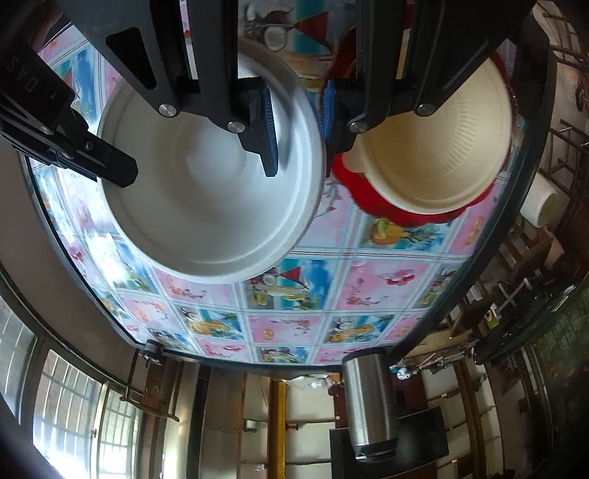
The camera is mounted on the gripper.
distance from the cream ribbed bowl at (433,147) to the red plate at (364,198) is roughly 3.1 inches
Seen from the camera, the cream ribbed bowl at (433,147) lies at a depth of 6.3 inches.
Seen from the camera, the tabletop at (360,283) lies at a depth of 12.6 inches.
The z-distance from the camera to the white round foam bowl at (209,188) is 5.4 inches.
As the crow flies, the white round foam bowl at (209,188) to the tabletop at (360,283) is 10.2 inches.
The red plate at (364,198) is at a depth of 7.3 inches.
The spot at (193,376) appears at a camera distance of 57.9 inches.
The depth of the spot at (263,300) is 13.4 inches.
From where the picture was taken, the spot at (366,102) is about 2.5 inches away.
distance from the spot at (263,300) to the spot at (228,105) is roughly 12.5 inches
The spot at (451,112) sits 5.7 inches from the camera.
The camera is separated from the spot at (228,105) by 2.5 inches.
